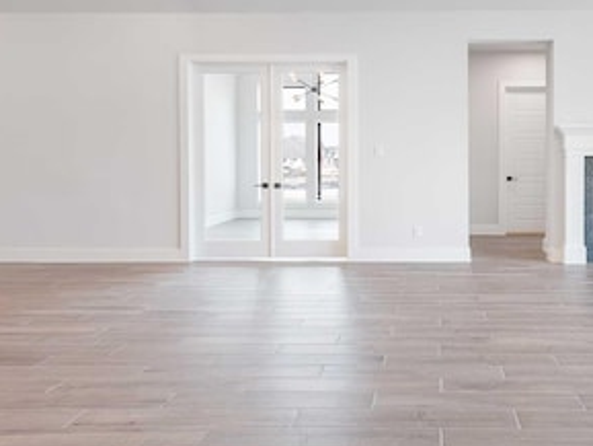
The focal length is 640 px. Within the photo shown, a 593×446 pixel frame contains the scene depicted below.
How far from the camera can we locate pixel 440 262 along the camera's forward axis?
7171 millimetres

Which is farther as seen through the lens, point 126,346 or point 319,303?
point 319,303

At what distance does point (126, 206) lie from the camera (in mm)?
7899

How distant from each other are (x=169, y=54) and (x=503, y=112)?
4.96 m

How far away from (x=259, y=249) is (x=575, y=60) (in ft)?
14.2

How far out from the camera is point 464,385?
332 cm

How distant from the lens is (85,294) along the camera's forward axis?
6117 mm

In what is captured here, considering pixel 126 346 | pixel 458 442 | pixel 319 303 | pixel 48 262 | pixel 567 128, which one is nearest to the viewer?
pixel 458 442

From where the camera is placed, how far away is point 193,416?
3203 mm

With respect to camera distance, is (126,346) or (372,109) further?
(372,109)

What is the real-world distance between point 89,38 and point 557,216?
230 inches

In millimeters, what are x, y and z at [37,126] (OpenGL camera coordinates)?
(-2898, 1147, -8008)

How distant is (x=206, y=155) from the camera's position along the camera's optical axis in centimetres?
780

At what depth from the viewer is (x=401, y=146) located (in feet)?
23.7

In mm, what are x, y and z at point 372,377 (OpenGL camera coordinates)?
(432, -836, -3543)

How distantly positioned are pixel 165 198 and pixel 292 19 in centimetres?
254

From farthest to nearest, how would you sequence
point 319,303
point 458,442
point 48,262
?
point 48,262
point 319,303
point 458,442

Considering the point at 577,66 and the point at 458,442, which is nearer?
the point at 458,442

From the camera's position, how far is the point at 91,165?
793cm

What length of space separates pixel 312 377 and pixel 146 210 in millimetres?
4716

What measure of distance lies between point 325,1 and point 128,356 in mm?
4516

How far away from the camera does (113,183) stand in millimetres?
7905

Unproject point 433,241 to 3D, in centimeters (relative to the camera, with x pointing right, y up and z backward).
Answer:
(161, -22, -726)
